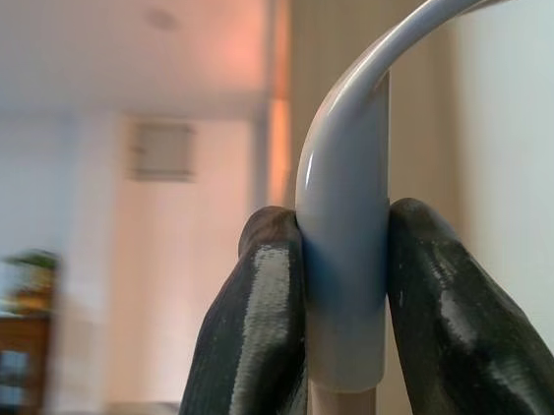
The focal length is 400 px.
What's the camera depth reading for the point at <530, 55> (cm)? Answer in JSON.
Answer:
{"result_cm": 81.2}
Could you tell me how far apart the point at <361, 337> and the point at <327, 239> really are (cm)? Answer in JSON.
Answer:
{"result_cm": 2.7}
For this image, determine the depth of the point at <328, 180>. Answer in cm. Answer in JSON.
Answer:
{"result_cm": 8.1}
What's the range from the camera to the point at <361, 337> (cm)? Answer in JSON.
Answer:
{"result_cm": 9.2}
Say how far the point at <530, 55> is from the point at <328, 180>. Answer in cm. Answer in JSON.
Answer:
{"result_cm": 94.5}
